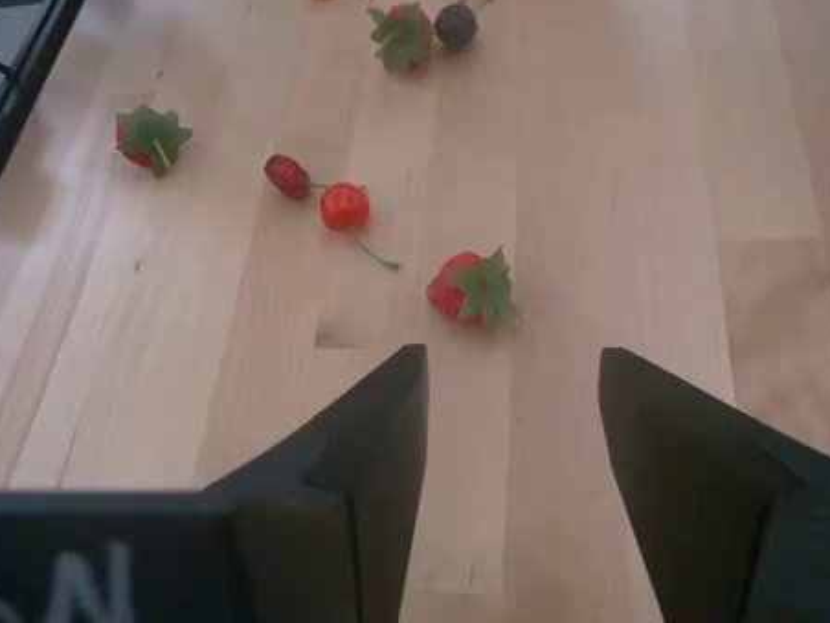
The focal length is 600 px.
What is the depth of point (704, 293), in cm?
26.6
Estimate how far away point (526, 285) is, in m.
0.28
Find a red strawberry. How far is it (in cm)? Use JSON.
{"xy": [287, 175], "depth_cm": 31.0}
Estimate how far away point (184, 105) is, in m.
0.37
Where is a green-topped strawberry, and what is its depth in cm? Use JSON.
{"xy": [149, 133], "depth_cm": 32.9}
